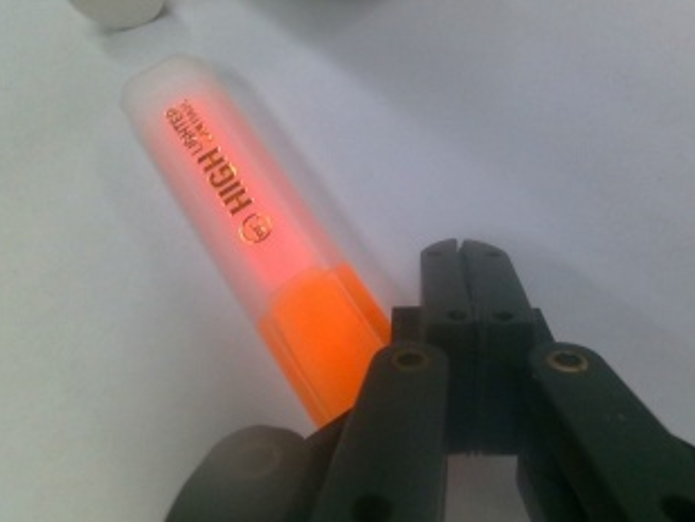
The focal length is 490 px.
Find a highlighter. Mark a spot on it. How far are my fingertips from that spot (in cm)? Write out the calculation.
Where the fingertips would meet: at (456, 279), depth ≈ 11.2 cm
Highlighter: at (298, 286), depth ≈ 11.0 cm
Ahead = object depth - fingertip depth = 11.0 - 11.2 = -0.2 cm
Right of the fingertips ≈ -3.6 cm
Down from the fingertips ≈ 0.2 cm
Distance = sqrt(ahead^2 + right^2 + down^2) = sqrt((-0.2)^2 + (-3.6)^2 + 0.2^2) = 3.6 cm
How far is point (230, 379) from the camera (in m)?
0.112
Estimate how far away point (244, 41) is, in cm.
14.9
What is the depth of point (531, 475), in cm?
7.1
